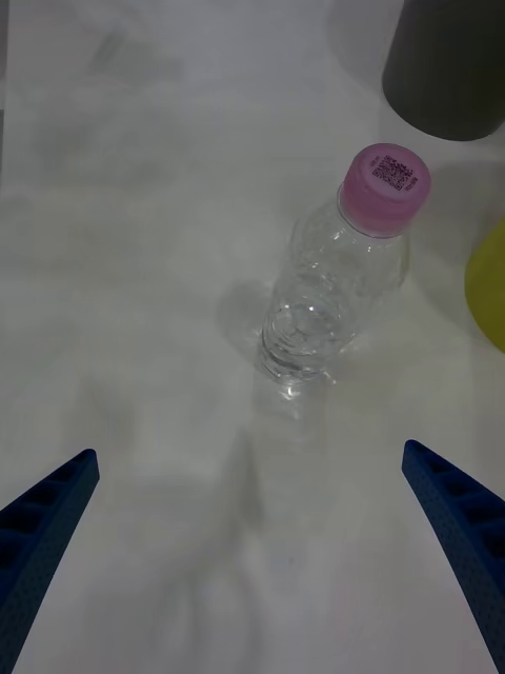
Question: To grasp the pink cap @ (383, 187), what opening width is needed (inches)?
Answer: Best guess: 1.2 in.

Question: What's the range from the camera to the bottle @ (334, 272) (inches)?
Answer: That's 7.8 in.

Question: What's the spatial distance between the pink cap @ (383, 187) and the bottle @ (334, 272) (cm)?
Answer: Straight line: 5.0 cm.

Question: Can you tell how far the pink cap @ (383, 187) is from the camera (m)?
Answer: It's about 0.155 m away.

